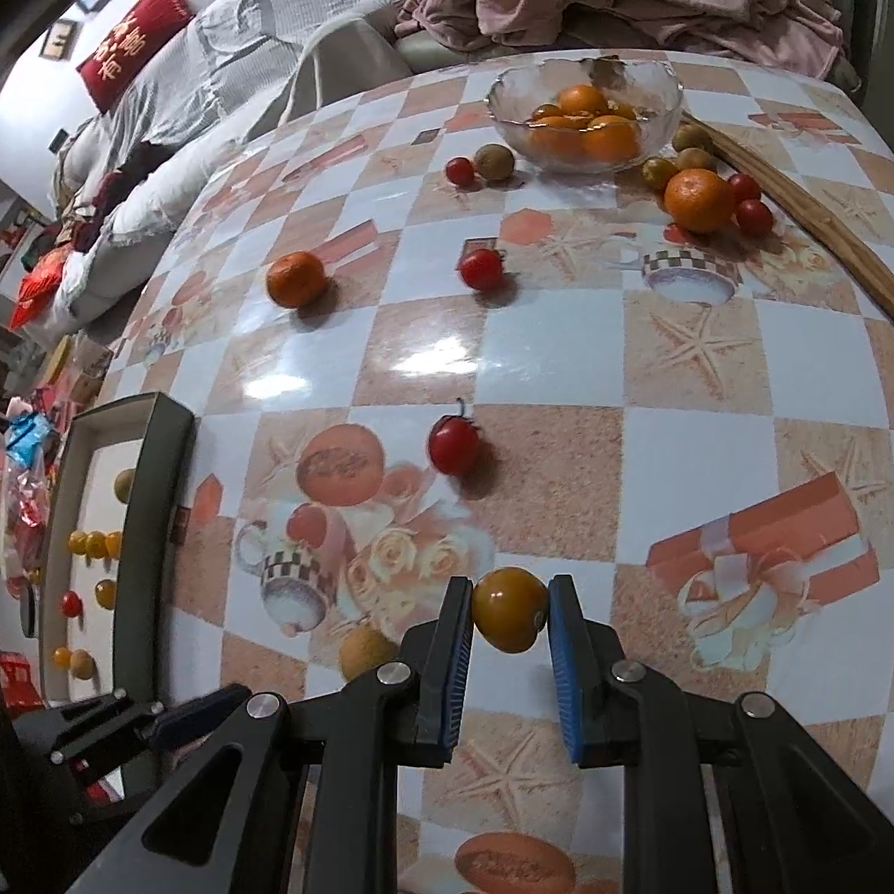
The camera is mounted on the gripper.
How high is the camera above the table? Roughly 6.5 inches.
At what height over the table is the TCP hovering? Roughly 1.4 inches.
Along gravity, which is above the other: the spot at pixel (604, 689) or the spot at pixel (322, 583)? The spot at pixel (604, 689).
